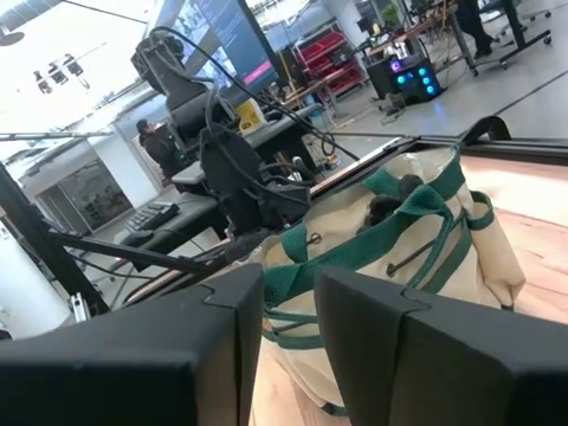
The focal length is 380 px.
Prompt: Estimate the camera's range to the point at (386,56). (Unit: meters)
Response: 4.681 m

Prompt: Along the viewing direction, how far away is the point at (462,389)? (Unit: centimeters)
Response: 5.2 cm

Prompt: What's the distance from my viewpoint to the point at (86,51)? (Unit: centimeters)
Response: 424.2 cm

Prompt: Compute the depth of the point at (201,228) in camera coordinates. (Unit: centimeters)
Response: 106.8 cm

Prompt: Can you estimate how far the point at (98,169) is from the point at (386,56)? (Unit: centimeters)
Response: 376.9 cm

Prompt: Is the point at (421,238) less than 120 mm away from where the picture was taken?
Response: No

